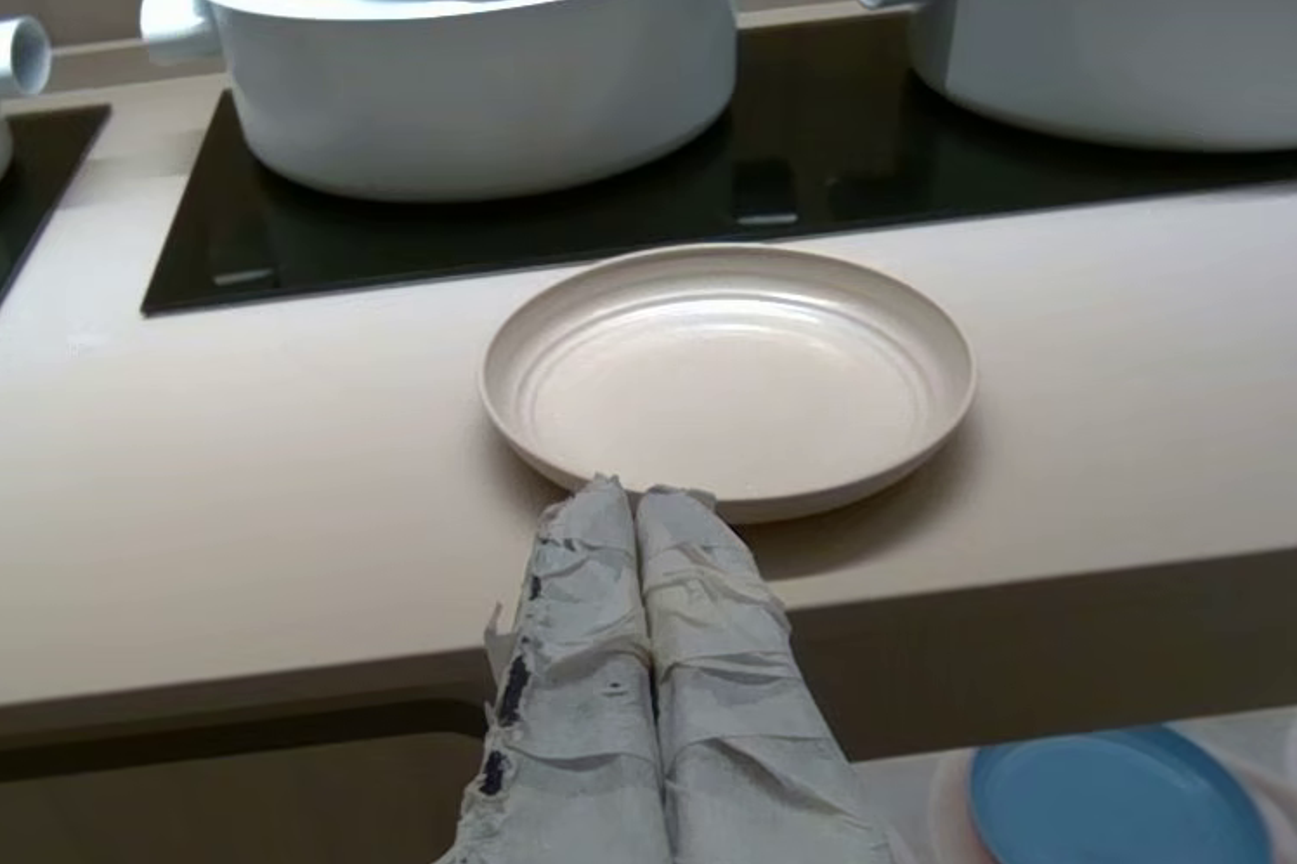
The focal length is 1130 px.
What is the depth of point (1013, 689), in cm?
42.3
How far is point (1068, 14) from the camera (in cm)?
59.9
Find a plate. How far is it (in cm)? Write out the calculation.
Pixel: (1119, 819)
Edge pixels: (991, 854), (1265, 824)
Apparent size = sqrt((1265 - 991)^2 + (854 - 824)^2) = 276 px
True size ≈ 19.7 cm
Depth = focal length * true size / apparent size = 1130 * 19.7 / 276 = 80.7 cm
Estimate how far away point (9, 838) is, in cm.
42.0
